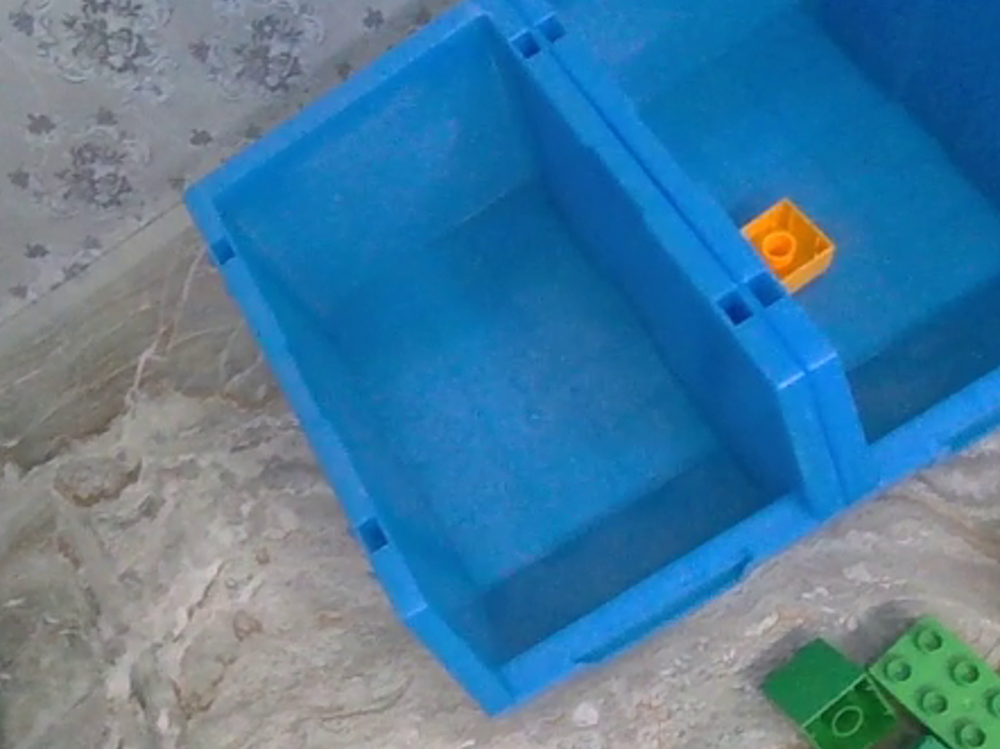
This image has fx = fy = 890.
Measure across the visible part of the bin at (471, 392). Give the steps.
Real span ≈ 15.0 cm
Edges: (323, 470), (692, 232)
Span in pixels = √((692 - 323)² + (470 - 232)²) = 439 px
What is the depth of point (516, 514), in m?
0.40
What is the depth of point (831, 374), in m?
0.28
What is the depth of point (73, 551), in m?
0.47
